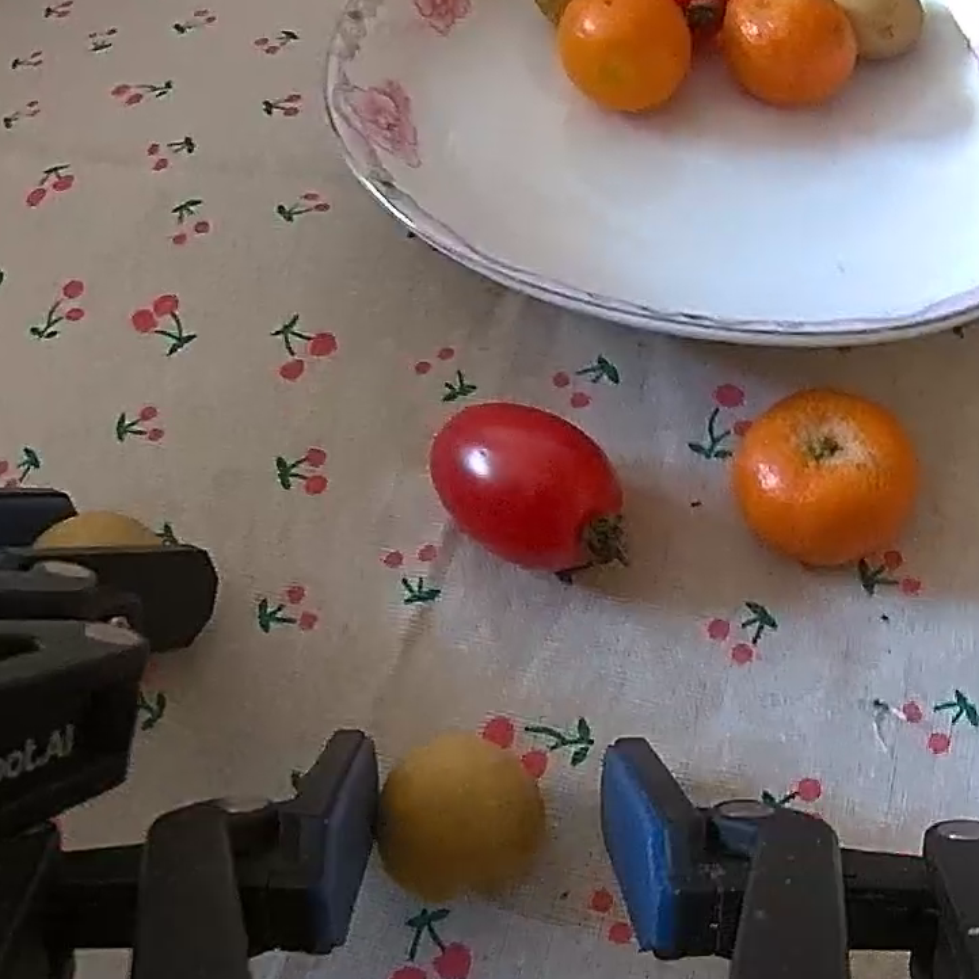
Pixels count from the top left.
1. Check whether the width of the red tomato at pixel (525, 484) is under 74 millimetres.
Yes.
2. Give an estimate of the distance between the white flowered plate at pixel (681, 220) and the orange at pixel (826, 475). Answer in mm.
Roughly 81 millimetres in a straight line.
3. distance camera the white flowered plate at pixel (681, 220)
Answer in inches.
About 8.8 inches from the camera.
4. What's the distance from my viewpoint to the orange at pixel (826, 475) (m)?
0.172 metres or so.
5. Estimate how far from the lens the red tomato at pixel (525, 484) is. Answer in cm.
Estimated at 17.6 centimetres.
